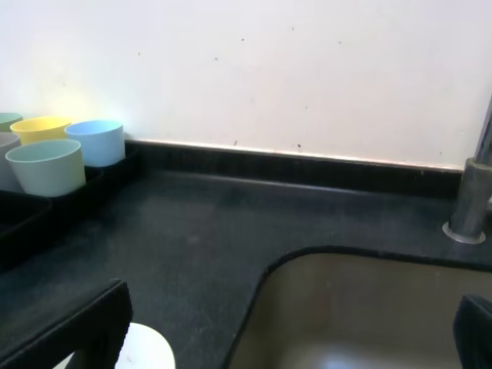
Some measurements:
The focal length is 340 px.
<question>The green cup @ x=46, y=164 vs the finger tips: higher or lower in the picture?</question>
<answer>higher</answer>
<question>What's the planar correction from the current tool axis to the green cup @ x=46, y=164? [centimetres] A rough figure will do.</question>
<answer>left 29 centimetres, down 9 centimetres</answer>
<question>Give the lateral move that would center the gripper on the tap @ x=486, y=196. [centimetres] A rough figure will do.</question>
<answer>right 22 centimetres</answer>
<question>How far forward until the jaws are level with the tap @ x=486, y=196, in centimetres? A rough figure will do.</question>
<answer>approximately 26 centimetres</answer>
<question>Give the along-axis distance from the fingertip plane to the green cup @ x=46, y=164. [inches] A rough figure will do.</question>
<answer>approximately 11 inches</answer>
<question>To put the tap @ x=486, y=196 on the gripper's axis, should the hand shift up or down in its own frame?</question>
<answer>down</answer>
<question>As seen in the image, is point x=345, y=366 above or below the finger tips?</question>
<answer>below</answer>
